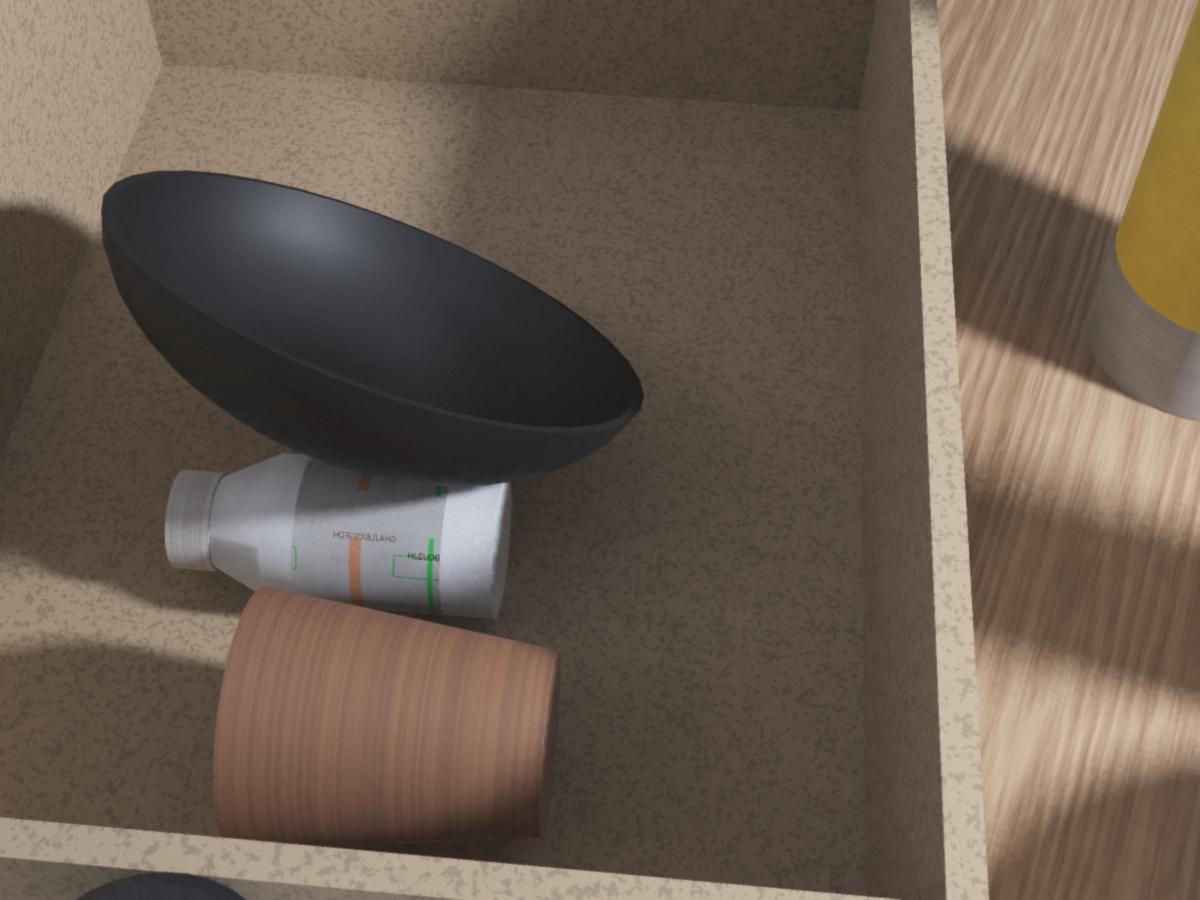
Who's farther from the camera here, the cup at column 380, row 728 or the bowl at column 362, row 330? The bowl
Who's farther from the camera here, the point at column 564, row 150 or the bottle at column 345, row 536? The point at column 564, row 150
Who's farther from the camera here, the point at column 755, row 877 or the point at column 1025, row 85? The point at column 1025, row 85
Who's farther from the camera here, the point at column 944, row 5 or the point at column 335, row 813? The point at column 944, row 5
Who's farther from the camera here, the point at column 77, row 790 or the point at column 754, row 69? The point at column 754, row 69
